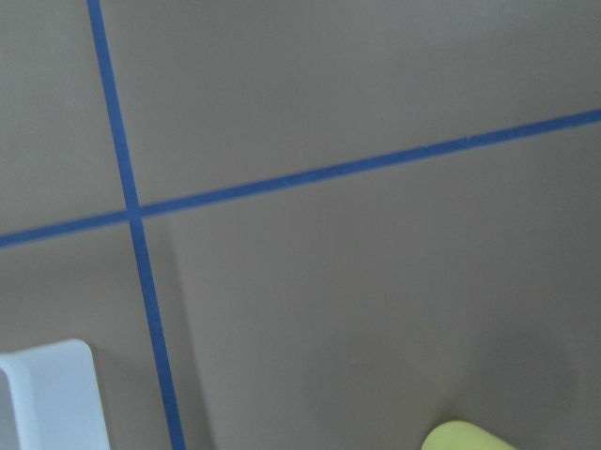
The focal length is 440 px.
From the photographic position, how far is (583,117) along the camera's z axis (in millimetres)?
349

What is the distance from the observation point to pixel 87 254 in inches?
13.35

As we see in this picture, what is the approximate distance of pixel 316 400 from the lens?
0.332 metres

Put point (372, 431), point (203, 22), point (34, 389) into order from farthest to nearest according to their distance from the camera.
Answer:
point (203, 22) → point (372, 431) → point (34, 389)

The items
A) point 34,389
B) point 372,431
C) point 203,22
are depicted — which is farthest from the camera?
point 203,22

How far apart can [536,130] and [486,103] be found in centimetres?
4.5

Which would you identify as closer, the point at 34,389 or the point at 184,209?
the point at 34,389

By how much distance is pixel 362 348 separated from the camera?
33.5cm

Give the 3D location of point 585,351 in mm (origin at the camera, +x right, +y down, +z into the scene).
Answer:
(220, 96, 336)

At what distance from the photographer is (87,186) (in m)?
0.343

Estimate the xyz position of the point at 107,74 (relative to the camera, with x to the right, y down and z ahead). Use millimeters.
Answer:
(-155, -123, 349)

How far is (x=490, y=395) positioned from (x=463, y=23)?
11.61 inches

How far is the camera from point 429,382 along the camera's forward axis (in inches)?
13.13

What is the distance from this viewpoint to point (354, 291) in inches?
13.33

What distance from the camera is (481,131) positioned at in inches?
13.70

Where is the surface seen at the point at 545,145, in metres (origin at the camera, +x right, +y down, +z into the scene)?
(0.194, -0.065, 0.347)

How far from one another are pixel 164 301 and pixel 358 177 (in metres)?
0.179

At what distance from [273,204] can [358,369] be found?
0.143m

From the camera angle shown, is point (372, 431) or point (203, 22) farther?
point (203, 22)

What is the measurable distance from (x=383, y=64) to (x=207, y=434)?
320 millimetres

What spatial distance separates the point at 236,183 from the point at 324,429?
0.201 metres

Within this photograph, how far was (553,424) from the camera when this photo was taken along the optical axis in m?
0.331

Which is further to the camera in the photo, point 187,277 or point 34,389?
point 187,277
